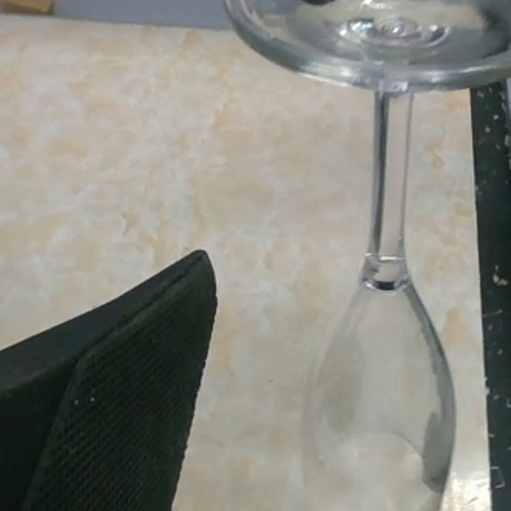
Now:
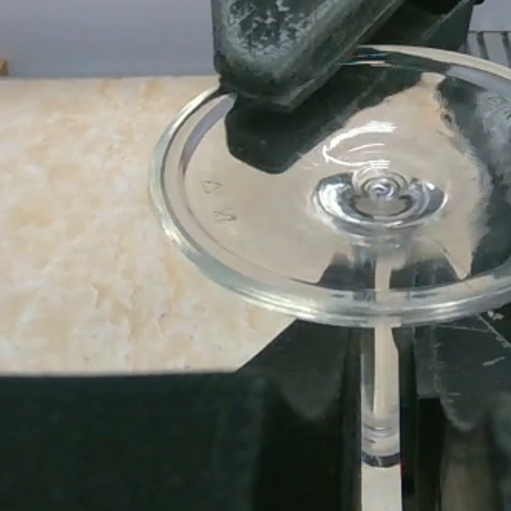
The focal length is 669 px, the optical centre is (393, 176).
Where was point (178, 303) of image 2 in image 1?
[200, 239]
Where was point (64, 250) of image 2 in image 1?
[97, 181]
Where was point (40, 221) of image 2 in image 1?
[77, 152]
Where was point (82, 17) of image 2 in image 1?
out of view
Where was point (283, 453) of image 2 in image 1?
on the gripper
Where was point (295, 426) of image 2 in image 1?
on the gripper
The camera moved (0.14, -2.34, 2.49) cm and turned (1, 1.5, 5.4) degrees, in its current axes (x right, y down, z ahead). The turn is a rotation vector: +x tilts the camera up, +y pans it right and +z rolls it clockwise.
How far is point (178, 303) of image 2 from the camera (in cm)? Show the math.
In image 1: (200, 239)
Lens distortion: small
Without the rotation = (200, 239) rotated by (-1, -1.5, -5.4) degrees = (188, 270)
Parallax in y = 270 - 303 = -33 px
Pixels from centre = 270 - 176 = 94 px
Depth = (focal length * move down - pixels from centre * move ahead) / parallax = (669 * (-2.34) - 94 * 2.49) / (-33) = (-1565.46 - 234.06) / (-33) = -1799.52 / (-33) = 54.5 cm
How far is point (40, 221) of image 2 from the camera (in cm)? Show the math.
In image 1: (77, 152)
Lens distortion: small
Without the rotation = (77, 152) rotated by (-1, -1.5, -5.4) degrees = (55, 194)
Parallax in y = 194 - 221 = -27 px
Pixels from centre = 194 - 176 = 18 px
Depth = (focal length * move down - pixels from centre * move ahead) / parallax = (669 * (-2.34) - 18 * 2.49) / (-27) = (-1565.46 - 44.82) / (-27) = -1610.28 / (-27) = 59.6 cm
